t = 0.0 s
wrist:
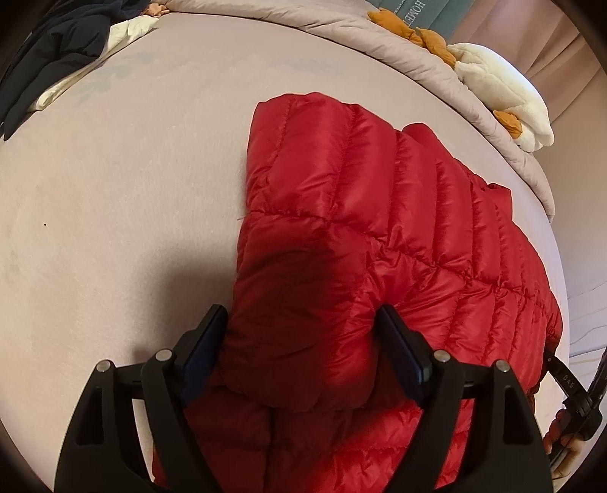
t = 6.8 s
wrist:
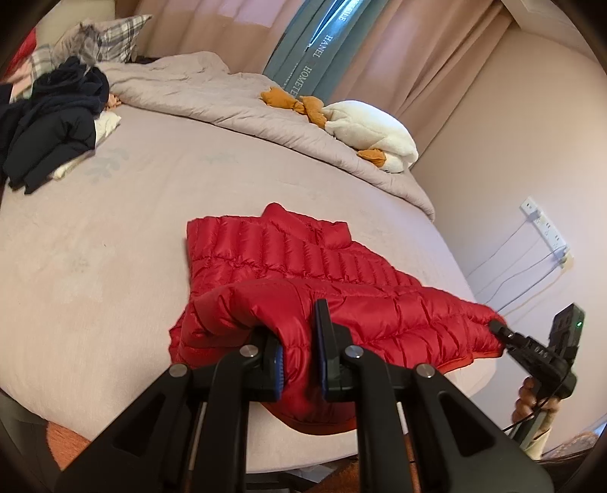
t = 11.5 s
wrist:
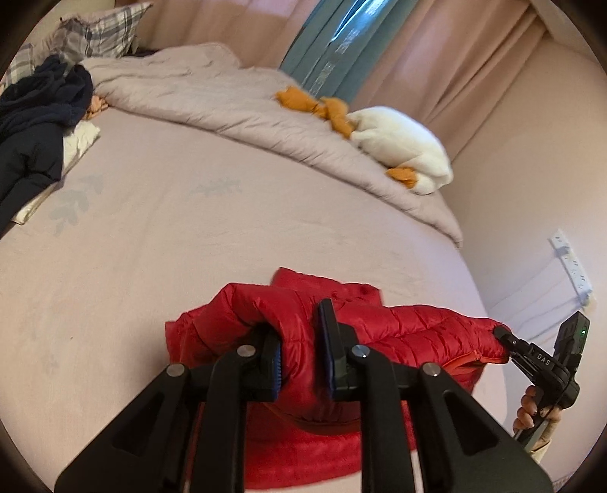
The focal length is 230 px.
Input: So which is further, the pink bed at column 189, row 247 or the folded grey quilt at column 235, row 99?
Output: The folded grey quilt is deeper.
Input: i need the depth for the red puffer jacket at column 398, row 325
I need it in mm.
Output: Around 145mm.
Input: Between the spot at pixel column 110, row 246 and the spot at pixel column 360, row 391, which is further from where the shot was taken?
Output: Probably the spot at pixel column 110, row 246.
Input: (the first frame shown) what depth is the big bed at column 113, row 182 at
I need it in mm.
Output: It's about 120mm away.
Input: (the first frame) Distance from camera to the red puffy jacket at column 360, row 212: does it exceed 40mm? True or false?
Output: true
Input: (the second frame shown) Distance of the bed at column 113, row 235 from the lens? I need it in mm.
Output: It's 272mm away.
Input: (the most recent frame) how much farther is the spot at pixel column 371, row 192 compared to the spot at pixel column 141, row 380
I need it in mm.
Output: It's 538mm deeper.
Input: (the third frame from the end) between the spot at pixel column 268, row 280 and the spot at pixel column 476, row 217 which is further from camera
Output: I think the spot at pixel column 476, row 217.
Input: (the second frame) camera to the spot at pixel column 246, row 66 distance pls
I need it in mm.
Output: About 1054mm from the camera.
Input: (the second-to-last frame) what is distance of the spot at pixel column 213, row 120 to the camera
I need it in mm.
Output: Approximately 640mm.
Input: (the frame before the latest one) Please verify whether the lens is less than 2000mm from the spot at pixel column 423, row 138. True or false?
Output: true
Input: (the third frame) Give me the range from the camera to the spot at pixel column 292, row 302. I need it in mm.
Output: It's about 105mm away.
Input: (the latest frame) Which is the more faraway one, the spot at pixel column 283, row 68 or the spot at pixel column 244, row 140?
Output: The spot at pixel column 283, row 68.
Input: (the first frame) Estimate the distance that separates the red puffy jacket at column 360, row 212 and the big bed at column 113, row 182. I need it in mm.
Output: Close to 164mm.
